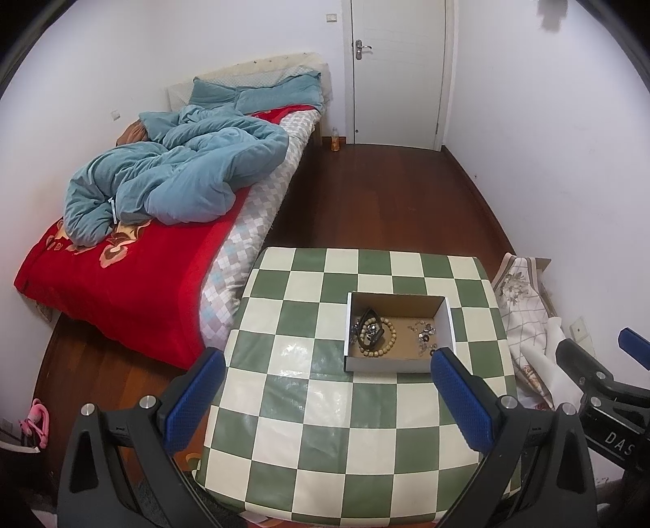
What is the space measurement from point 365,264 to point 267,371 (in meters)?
0.31

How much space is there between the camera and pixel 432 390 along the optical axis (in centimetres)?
37.3

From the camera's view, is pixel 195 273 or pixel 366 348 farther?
pixel 195 273

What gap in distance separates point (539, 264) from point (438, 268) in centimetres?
60.0

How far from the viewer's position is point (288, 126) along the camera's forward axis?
1224 millimetres

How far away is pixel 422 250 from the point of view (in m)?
1.21

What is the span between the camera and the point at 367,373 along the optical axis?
15.96 inches

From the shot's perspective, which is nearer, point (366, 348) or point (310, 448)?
point (310, 448)

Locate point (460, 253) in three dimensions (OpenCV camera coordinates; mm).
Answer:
(711, -121, 1193)

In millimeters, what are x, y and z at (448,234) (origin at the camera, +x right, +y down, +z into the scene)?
(691, -233, 1286)

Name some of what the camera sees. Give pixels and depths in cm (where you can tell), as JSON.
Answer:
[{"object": "open cardboard box", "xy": [397, 367], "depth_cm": 37.8}, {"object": "bed", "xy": [133, 279], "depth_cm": 49.8}, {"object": "wooden bead bracelet", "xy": [381, 350]}]

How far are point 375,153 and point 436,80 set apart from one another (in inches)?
37.40

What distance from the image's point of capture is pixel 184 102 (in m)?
1.71

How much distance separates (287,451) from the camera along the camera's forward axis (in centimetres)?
32.0

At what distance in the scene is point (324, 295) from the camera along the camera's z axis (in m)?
0.52

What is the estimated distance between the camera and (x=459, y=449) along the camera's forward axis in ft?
0.97

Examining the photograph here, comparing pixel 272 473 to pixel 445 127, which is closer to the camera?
pixel 272 473

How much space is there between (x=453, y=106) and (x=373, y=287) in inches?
83.91
